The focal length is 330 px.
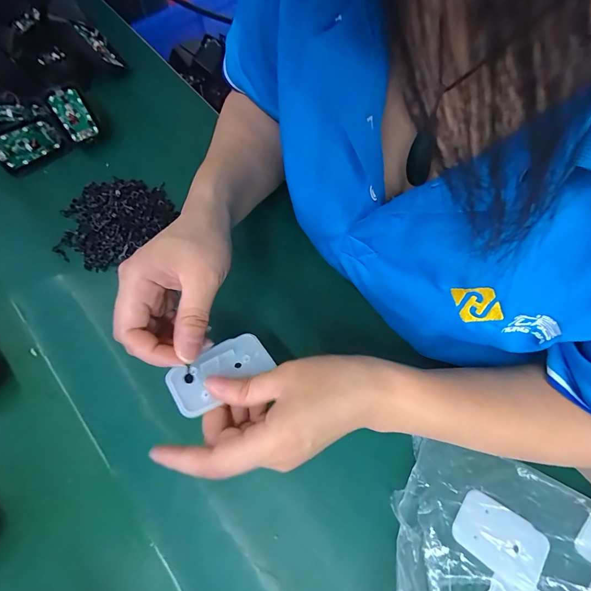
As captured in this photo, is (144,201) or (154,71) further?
(154,71)

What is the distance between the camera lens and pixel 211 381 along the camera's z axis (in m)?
0.216

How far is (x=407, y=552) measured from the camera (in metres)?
0.220

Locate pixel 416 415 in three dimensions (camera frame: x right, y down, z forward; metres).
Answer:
(0.079, 0.078, 0.205)

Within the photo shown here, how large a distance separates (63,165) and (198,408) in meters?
0.362

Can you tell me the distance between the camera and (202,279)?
0.746 feet

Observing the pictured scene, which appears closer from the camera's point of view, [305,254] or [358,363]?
[358,363]

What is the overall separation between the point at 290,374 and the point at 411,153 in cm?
14.4

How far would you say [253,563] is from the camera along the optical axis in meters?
0.246

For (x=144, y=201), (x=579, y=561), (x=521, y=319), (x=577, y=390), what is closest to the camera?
(x=521, y=319)

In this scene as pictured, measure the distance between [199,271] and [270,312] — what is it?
0.384 ft

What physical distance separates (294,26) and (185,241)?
0.143 meters

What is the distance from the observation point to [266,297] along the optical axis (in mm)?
336

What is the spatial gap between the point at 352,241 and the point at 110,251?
258mm

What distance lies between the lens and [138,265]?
0.711ft

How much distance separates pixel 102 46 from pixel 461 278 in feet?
1.751

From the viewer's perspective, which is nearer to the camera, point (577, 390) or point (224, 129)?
point (577, 390)

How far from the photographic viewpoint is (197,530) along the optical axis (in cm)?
25.0

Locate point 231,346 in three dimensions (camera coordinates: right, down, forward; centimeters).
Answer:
(-4.7, 3.9, 25.0)

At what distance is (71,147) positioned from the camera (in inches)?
16.57

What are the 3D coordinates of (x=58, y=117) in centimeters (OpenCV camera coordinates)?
(-26.1, -19.6, 40.6)

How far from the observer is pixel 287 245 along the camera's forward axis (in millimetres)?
354

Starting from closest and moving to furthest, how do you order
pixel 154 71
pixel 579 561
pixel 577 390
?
pixel 577 390, pixel 579 561, pixel 154 71
